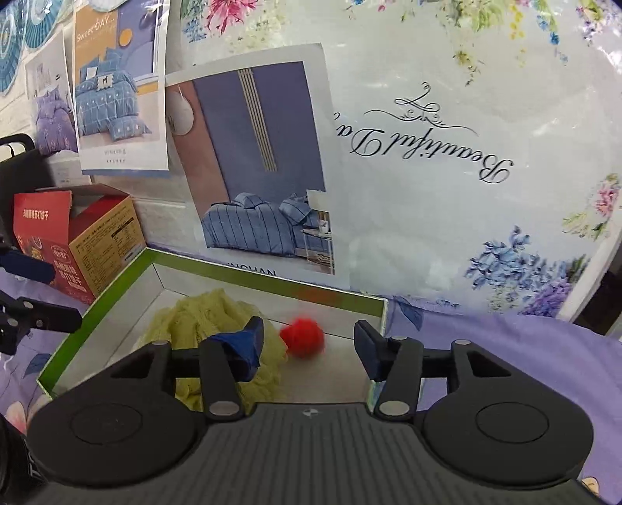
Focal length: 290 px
[INFO] pixel of the green-rimmed box: x=97, y=307
[INFO] camera-to-spot at x=142, y=322 distance: 29.7 cm
[INFO] the spot at x=191, y=483–the spot at x=370, y=171 distance: 24.9 cm
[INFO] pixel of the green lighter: not in view
[INFO] red ball visible: yes
[INFO] purple floral cloth (x, y): x=486, y=334
